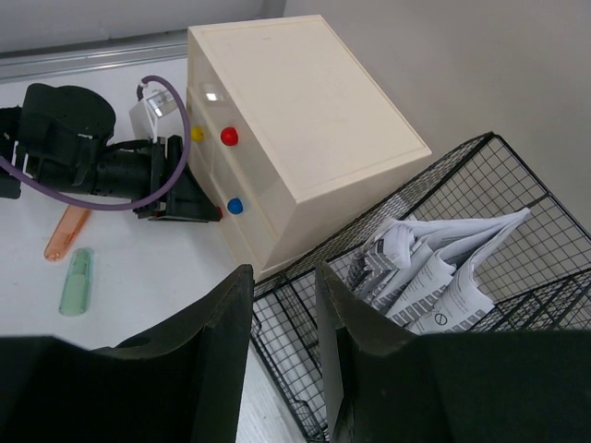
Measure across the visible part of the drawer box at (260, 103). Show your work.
Real span ≈ 25.7 cm
Opposite edges: (205, 26), (346, 223)
Span in the image = √((346 - 205)² + (223 - 26)²) = 242 px
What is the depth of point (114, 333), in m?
0.432
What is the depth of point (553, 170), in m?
0.455
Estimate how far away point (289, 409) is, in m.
0.444
